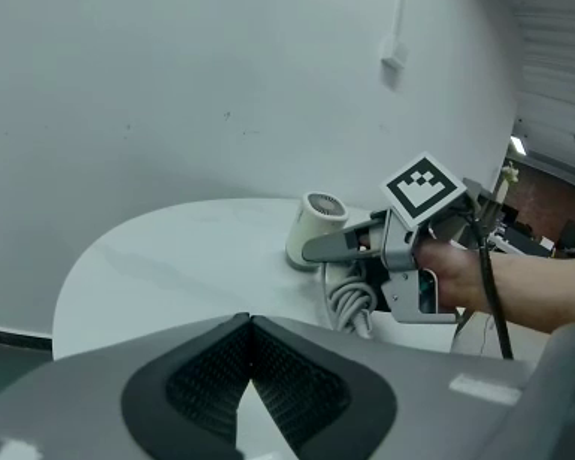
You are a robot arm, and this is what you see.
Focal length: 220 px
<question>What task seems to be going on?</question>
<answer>Someone seems to be using a hand-held gripper to handle a pale corded device on a table.</answer>
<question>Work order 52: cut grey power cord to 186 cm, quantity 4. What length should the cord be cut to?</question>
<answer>186 cm</answer>
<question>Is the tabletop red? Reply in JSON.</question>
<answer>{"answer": "no"}</answer>
<question>Which is nearest the camera out of the dryer near (321, 227) and the surface at (157, 314)?</question>
<answer>The surface at (157, 314).</answer>
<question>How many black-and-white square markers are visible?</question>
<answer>There is one black-and-white square marker.</answer>
